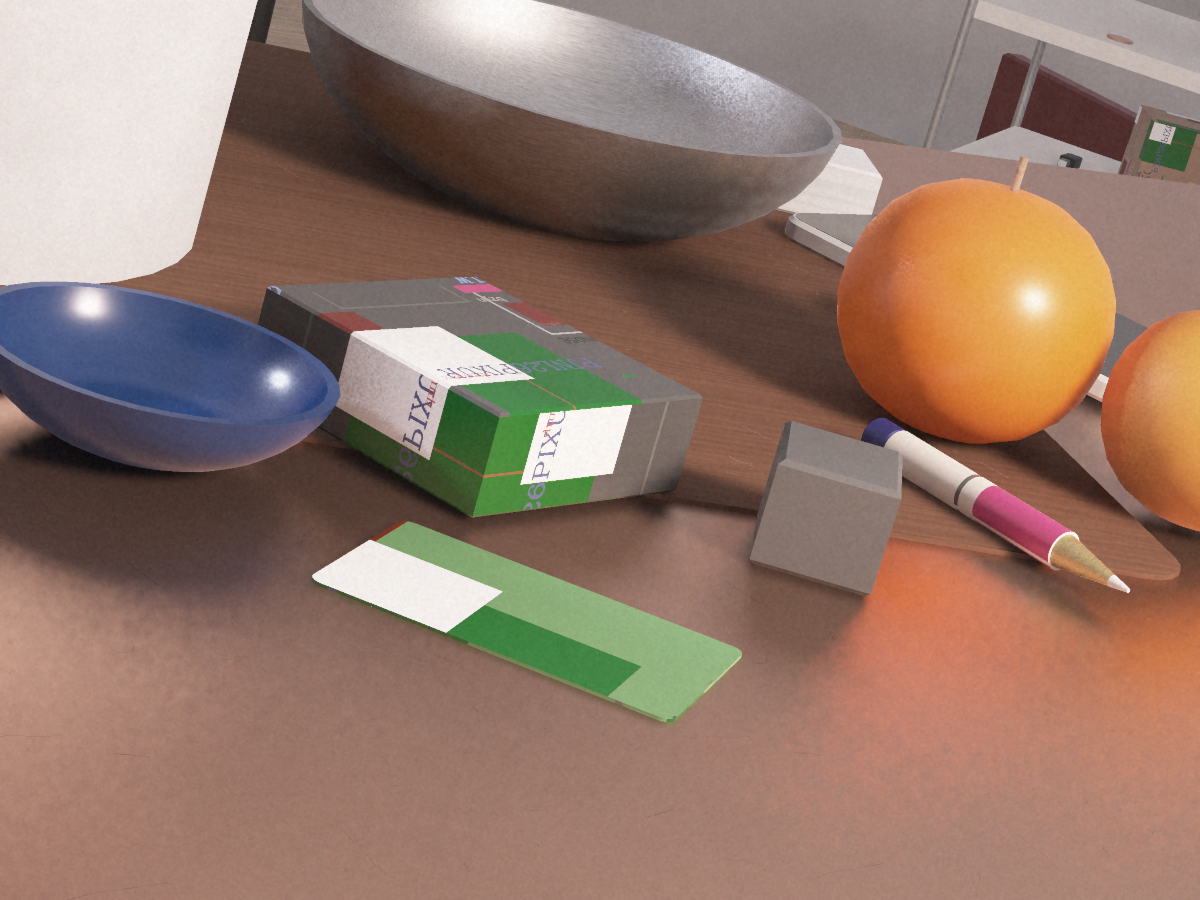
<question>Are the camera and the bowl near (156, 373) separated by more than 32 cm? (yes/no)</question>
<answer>yes</answer>
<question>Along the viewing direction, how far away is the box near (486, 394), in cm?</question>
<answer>I'd say 74.4 cm.</answer>
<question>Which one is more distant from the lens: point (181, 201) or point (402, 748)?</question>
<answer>Point (181, 201), by depth.</answer>
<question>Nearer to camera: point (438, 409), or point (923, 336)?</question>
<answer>Closer: point (438, 409)</answer>
